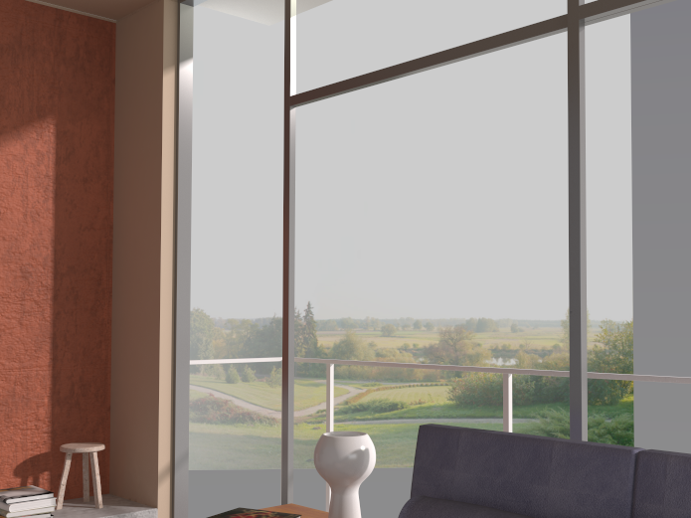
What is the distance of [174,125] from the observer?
5.12 metres

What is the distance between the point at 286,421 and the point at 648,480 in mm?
2269

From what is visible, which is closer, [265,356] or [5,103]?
[5,103]

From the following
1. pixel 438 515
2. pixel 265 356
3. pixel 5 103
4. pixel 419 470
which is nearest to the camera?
pixel 438 515

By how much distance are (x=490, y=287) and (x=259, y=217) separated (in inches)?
238

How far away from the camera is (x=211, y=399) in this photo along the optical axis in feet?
71.2

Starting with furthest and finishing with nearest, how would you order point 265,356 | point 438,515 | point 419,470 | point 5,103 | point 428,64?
point 265,356
point 5,103
point 428,64
point 419,470
point 438,515

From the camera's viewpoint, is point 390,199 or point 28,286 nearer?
point 28,286

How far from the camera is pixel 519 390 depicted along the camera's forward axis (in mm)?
21902

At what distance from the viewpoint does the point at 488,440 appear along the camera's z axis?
2.77 m

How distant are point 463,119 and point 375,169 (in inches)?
102

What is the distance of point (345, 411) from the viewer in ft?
71.4

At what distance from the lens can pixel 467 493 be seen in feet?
9.12

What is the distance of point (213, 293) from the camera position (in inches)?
862

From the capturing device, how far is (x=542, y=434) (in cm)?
2184

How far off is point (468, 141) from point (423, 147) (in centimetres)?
118

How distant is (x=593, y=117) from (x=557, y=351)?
6058 millimetres

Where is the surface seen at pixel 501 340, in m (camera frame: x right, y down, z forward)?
(3.93, 2.05, 21.98)

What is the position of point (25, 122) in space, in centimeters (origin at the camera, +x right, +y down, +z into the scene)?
(-182, -77, 515)

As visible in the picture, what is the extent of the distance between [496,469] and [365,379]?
63.1 feet

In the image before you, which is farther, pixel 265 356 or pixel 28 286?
pixel 265 356

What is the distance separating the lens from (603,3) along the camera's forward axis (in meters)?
3.02

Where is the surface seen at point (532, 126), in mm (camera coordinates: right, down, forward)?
(4769, -3371, 22375)
